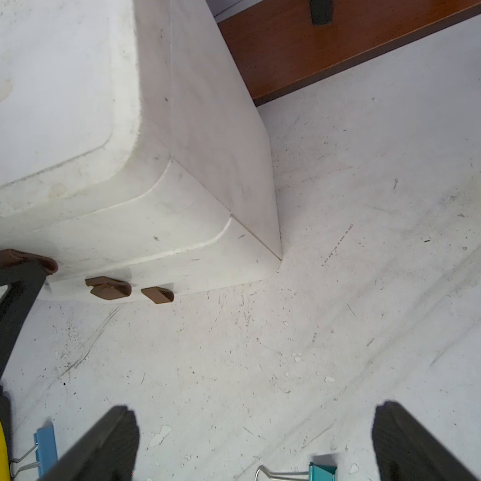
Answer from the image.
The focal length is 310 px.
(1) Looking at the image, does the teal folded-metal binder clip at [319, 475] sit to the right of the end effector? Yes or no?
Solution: Yes
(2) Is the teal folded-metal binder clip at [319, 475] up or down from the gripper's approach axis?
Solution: Move the gripper down.
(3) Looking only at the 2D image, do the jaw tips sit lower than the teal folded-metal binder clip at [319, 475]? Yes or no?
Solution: No.
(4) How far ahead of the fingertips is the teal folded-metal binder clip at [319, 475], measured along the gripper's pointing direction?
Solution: Something like 10.4 cm.
